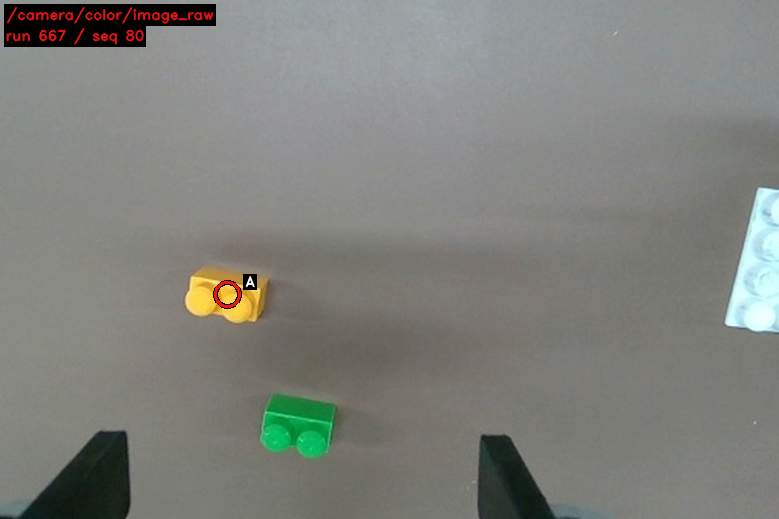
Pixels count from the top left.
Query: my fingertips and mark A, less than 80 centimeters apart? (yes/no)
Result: yes
